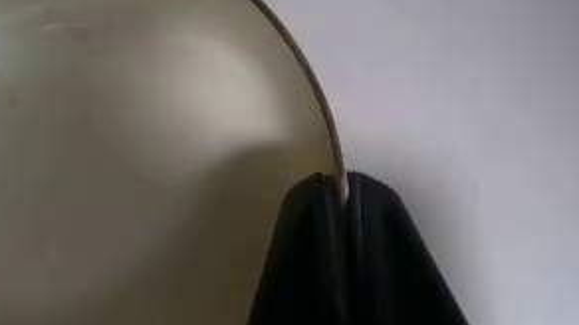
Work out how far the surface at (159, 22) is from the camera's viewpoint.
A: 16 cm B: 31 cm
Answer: A
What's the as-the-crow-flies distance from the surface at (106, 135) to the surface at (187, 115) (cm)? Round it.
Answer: 2 cm
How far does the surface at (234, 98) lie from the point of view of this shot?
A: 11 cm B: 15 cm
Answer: B
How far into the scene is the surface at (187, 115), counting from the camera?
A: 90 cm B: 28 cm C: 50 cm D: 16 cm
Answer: D
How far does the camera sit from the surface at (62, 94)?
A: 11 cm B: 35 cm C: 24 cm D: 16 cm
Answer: D
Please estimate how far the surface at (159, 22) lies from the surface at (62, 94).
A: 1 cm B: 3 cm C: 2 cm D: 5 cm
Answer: B
